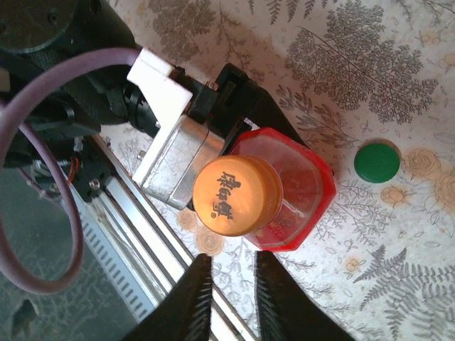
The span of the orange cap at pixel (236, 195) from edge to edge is 32 mm.
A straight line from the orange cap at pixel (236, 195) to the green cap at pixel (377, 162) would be 228 mm long.
